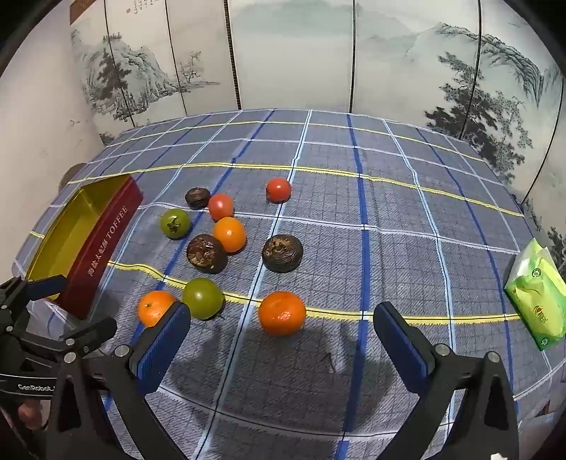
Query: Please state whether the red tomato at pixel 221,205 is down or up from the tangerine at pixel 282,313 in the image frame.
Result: up
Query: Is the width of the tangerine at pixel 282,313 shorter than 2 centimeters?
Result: Nope.
